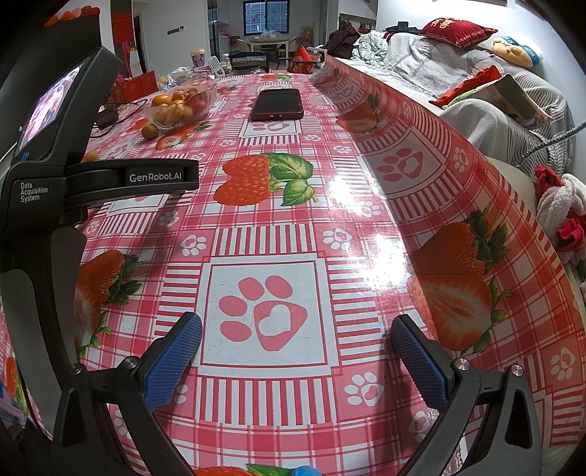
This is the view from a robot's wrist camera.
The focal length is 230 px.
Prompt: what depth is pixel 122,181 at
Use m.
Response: 0.083 meters

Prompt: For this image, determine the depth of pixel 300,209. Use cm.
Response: 16.4 centimeters

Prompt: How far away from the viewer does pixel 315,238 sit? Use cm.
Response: 14.7 centimeters

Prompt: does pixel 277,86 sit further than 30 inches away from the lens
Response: No

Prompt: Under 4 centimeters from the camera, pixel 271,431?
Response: No

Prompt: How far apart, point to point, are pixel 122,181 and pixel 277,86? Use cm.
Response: 48.0 centimeters

